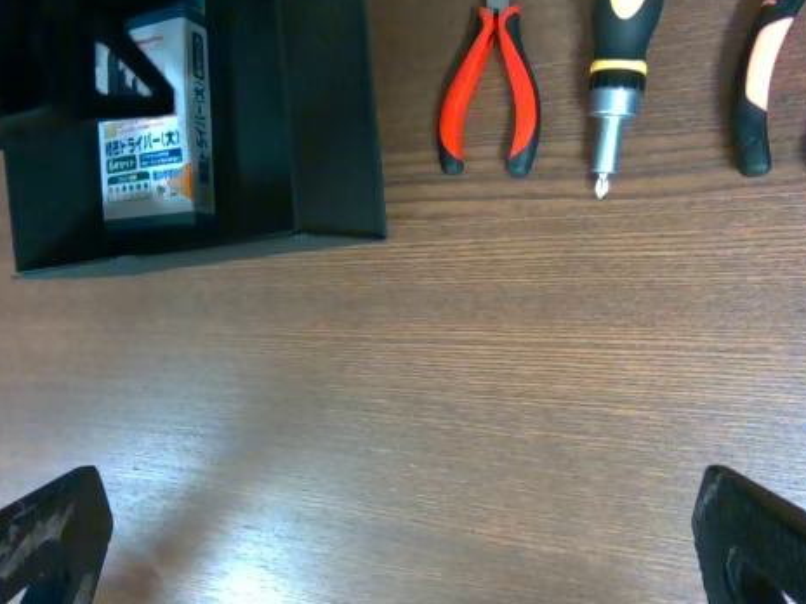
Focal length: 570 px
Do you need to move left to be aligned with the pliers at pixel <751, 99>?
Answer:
No
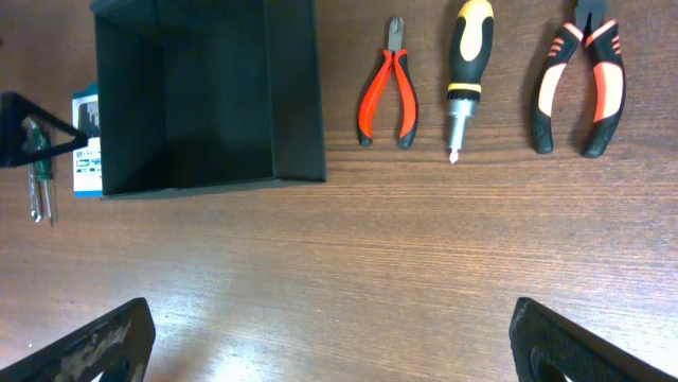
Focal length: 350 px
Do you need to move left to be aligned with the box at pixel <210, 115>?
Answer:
Yes
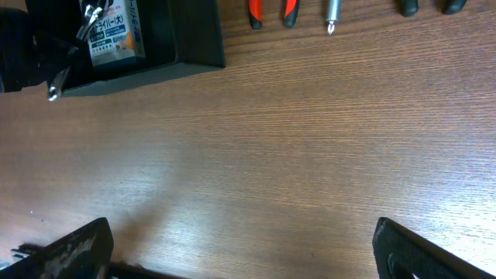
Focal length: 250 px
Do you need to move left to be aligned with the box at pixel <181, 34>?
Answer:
Yes
